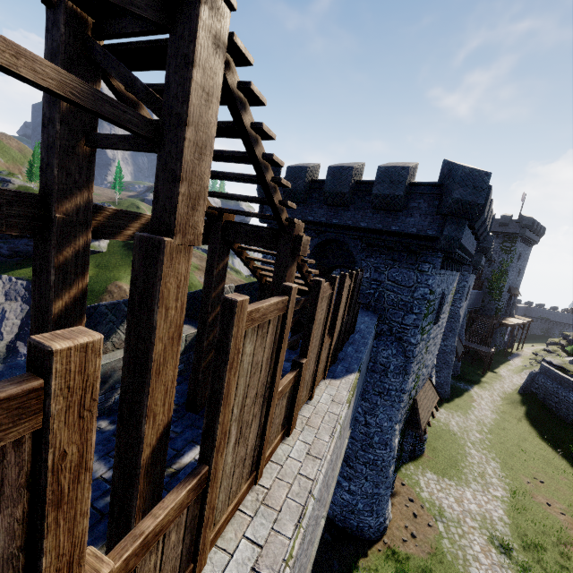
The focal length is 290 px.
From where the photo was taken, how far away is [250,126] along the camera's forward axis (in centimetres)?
296

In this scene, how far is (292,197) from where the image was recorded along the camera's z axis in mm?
15469

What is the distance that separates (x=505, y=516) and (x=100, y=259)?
171ft

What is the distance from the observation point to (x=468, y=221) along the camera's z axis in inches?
510

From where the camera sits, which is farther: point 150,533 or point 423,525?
point 423,525

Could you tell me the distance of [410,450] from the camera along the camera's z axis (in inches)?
789

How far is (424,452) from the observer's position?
2069 cm

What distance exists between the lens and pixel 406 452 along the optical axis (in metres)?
19.3

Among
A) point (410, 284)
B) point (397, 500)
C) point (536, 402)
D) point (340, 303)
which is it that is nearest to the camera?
point (340, 303)

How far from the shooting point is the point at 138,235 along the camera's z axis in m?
2.17

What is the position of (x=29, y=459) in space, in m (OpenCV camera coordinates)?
(-0.79, 0.53, 0.88)

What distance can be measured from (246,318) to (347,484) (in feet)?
49.7

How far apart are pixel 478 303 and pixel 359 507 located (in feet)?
148

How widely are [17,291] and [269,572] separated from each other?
4637 cm

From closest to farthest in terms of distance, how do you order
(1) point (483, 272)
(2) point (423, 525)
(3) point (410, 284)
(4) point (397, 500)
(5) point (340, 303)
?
(5) point (340, 303) < (3) point (410, 284) < (2) point (423, 525) < (4) point (397, 500) < (1) point (483, 272)

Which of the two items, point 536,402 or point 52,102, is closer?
point 52,102

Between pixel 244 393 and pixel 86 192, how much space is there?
8.35 feet

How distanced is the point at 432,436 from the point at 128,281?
41238 mm

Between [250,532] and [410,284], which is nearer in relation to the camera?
[250,532]

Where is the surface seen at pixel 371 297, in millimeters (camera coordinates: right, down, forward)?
(4102, 543, 13891)

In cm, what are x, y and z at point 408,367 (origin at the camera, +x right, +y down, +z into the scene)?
(558, 370, 1308)

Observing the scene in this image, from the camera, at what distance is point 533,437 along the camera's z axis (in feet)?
83.4

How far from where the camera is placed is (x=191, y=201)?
2.29m
